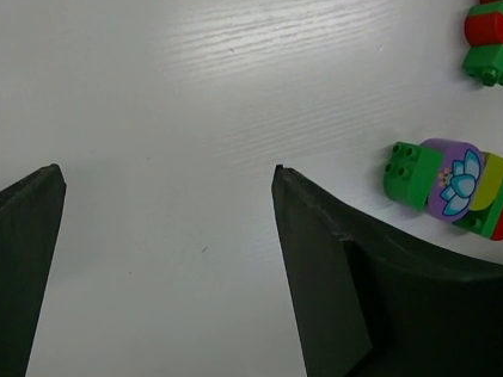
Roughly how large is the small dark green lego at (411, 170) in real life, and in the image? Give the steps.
True span ≈ 4.7 cm
Edge pixels: (399, 202), (421, 145)
Span in pixels = √((421 − 399)² + (202 − 145)²) = 61 px
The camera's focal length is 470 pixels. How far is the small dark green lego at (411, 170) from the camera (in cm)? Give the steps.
Distance from the camera = focal length × true span ÷ span in pixels = 470 × 4.7 ÷ 61 = 36.2 cm
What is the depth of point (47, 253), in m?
0.14
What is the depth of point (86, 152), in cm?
33.5
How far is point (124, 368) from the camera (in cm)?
35.1
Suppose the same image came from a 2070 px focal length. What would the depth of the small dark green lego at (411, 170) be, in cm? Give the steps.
Distance from the camera = focal length × true span ÷ span in pixels = 2070 × 4.7 ÷ 61 = 159.5 cm
